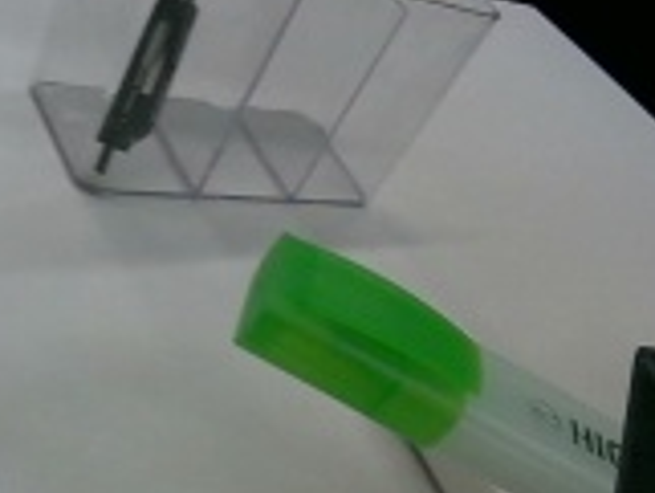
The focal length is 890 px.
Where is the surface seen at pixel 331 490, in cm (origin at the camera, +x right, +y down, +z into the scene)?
(0.1, 6.5, 23.2)

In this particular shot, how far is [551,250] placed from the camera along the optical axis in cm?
40.9

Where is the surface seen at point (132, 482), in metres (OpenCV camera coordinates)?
(-0.046, 0.056, 0.201)

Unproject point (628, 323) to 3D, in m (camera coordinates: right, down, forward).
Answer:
(0.129, 0.034, 0.394)

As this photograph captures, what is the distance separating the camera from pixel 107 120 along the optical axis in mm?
261

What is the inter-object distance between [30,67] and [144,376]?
14.1cm

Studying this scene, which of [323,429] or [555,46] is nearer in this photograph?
[323,429]

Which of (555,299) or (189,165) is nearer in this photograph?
(189,165)

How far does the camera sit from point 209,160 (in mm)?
290

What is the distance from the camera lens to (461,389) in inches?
5.95

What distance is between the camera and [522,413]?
15.7 cm

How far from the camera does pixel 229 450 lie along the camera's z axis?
225 mm

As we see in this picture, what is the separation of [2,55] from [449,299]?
0.184 metres

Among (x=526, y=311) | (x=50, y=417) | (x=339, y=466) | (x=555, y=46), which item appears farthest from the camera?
(x=555, y=46)

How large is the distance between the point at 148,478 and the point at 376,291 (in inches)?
3.48

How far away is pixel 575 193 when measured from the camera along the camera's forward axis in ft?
1.556

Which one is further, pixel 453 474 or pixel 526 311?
pixel 526 311

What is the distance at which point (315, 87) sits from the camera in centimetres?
28.9

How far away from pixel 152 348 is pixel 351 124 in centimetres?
11.5

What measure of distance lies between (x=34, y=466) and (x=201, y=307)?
3.24 inches

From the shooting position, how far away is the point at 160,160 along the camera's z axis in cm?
28.0

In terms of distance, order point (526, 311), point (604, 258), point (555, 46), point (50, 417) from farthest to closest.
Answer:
point (555, 46) → point (604, 258) → point (526, 311) → point (50, 417)

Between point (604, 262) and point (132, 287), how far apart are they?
0.831 ft
